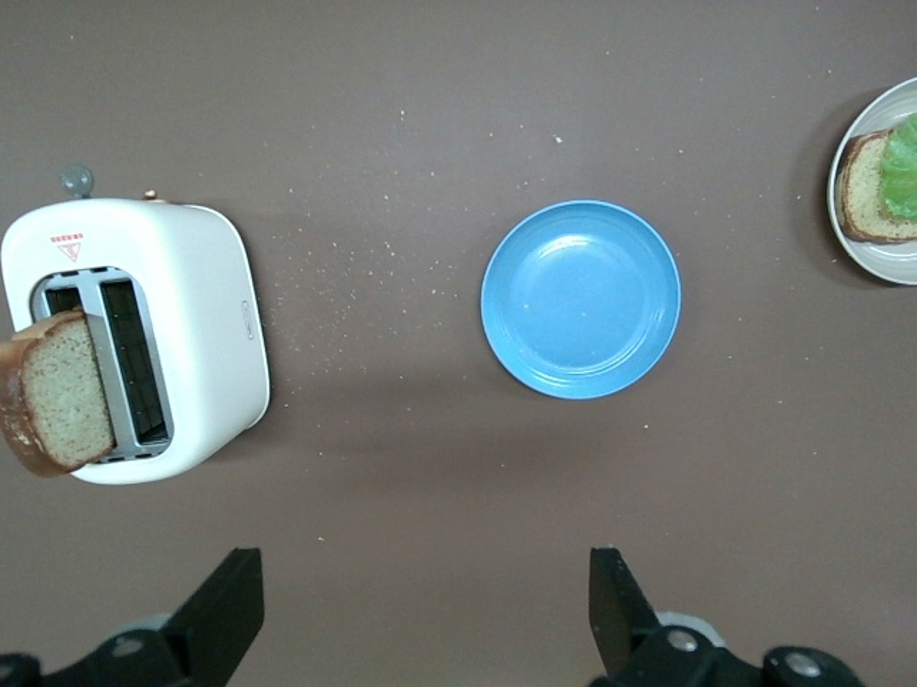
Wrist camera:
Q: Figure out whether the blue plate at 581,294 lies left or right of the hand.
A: right
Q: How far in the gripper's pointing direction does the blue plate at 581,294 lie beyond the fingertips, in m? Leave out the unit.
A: 0.411
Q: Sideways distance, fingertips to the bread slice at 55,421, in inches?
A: left 10.5
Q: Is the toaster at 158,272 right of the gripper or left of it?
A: left
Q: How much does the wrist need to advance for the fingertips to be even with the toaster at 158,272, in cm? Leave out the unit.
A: 25.4
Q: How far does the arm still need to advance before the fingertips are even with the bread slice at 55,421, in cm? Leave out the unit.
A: 20.8
